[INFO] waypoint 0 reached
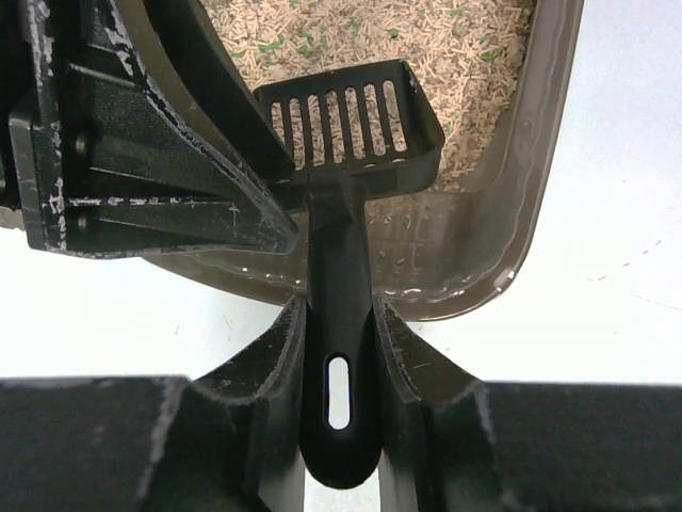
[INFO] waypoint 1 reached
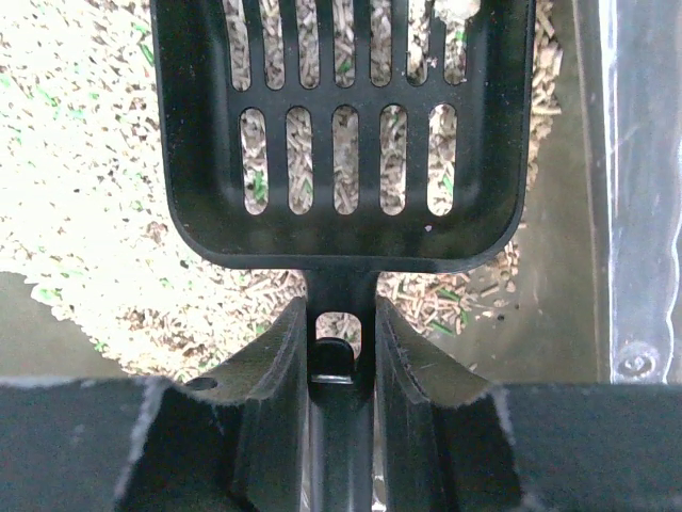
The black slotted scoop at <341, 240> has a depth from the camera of 13cm.
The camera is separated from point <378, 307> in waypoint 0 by 13cm.
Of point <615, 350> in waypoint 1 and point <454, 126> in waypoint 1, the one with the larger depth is point <454, 126> in waypoint 1.
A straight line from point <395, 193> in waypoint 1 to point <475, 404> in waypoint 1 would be 10cm long.
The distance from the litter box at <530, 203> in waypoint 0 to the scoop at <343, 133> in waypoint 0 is 10cm.
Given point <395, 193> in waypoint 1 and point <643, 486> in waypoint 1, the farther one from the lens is point <395, 193> in waypoint 1.
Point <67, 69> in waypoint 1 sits 15cm from the camera.
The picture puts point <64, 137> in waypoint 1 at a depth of 16cm.
